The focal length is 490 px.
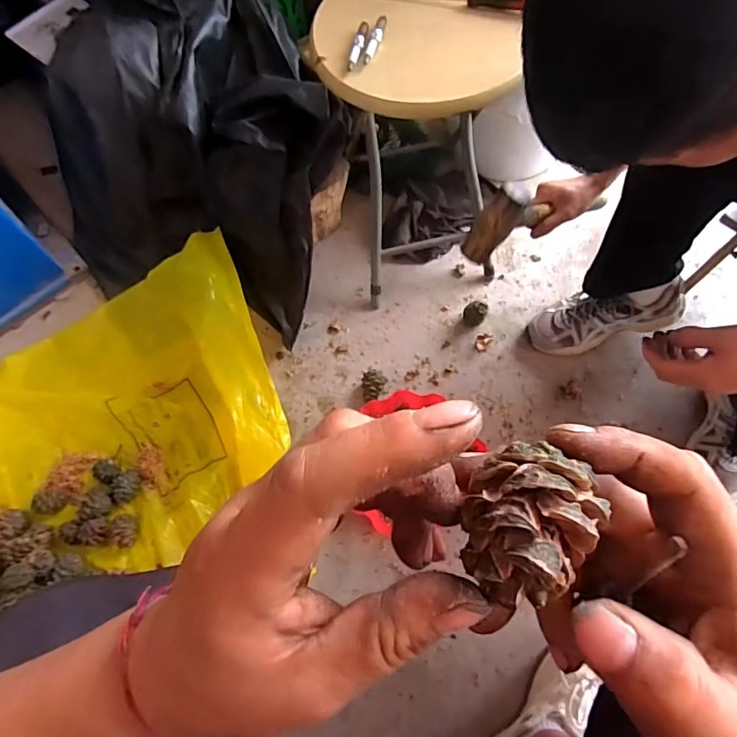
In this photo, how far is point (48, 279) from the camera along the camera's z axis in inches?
38.70

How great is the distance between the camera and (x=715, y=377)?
451mm

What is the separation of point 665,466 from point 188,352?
2.853ft

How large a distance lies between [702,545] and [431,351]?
769 millimetres

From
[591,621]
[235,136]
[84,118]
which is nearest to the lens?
[591,621]

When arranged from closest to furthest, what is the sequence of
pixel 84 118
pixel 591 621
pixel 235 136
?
pixel 591 621
pixel 235 136
pixel 84 118

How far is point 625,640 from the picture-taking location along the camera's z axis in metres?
0.137

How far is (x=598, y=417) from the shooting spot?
2.764 feet

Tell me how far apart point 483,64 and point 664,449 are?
56.1cm

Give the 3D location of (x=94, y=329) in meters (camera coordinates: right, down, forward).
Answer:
(-0.516, -0.073, 0.934)

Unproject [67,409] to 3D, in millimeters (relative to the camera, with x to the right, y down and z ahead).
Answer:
(-527, 74, 864)

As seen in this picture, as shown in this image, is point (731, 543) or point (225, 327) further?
point (225, 327)

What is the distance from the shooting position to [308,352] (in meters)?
0.925

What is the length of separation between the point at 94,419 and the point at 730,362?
3.004ft

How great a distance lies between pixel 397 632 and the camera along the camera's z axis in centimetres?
14.4

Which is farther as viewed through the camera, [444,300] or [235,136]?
[444,300]

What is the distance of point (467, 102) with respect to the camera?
0.568m

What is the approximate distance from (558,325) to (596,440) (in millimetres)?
768

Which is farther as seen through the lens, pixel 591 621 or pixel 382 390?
pixel 382 390

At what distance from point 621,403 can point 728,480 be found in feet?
0.630

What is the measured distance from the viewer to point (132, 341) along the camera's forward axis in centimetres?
91.5

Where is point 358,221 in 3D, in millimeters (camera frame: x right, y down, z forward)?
(-20, -308, 1044)

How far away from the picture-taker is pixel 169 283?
91.3cm
